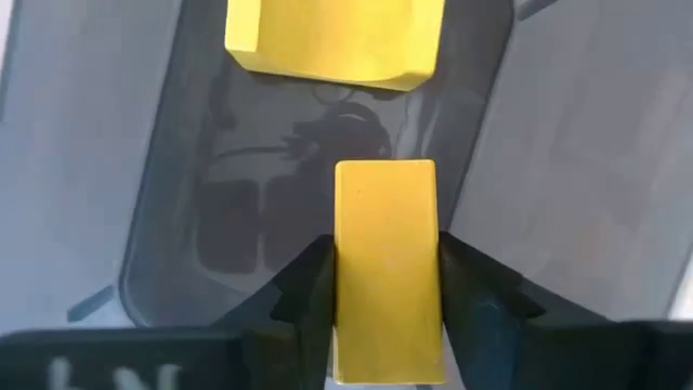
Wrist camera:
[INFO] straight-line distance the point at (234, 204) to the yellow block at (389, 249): 7.2 cm.
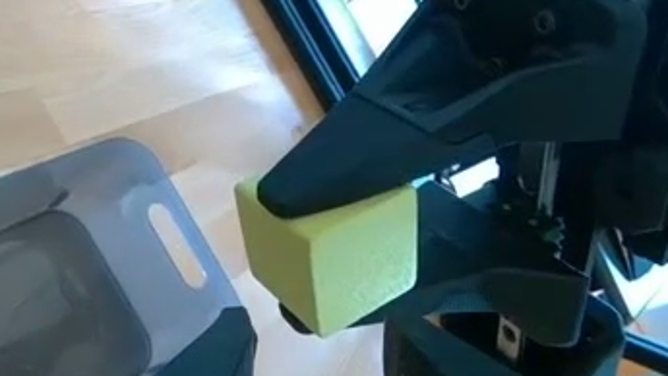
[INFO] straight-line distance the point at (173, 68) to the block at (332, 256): 43.5 cm.
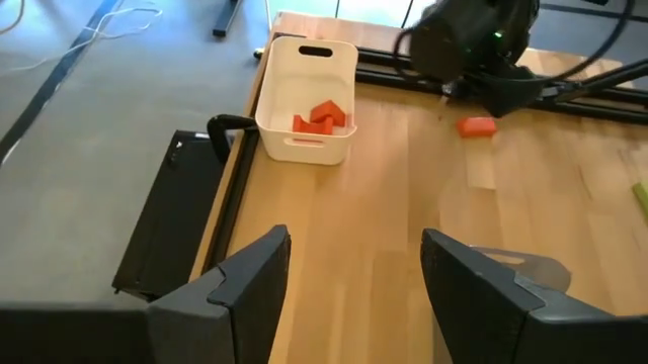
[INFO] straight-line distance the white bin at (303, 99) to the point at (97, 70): 171.6 cm.
